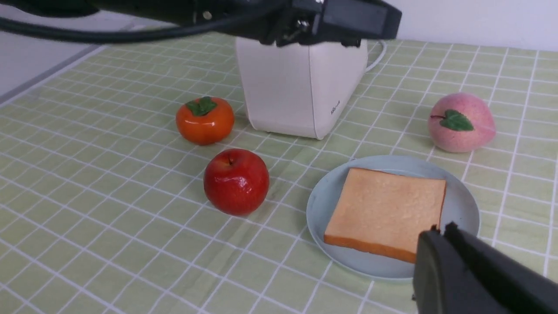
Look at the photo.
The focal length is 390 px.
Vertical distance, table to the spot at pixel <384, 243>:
1 in.
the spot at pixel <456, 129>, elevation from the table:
2 in.
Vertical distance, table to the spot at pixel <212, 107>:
2 in.
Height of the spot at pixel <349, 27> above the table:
10 in.
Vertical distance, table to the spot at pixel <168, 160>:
0 in.
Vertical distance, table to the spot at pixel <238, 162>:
3 in.
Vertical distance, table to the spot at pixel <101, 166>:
0 in.
